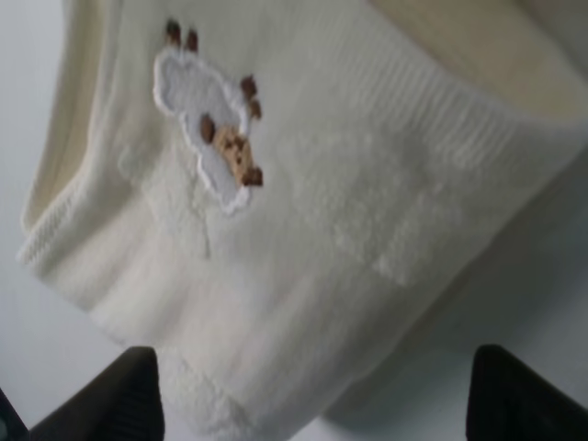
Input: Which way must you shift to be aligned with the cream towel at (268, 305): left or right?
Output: left
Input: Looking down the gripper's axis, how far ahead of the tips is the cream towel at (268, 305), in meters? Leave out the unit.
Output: 0.028
